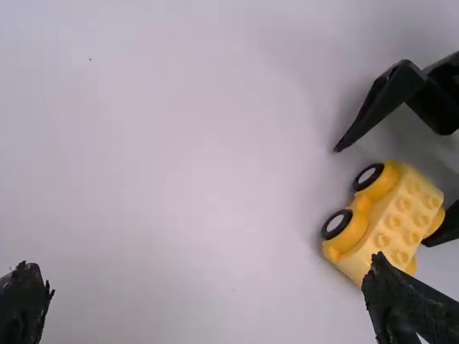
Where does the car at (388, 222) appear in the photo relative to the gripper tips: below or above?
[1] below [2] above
[2]

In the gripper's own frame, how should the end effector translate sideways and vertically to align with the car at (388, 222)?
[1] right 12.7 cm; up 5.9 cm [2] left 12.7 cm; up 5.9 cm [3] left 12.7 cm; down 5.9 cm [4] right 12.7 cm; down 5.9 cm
[4]

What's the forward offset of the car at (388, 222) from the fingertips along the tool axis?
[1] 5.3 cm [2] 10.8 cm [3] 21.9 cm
[2]

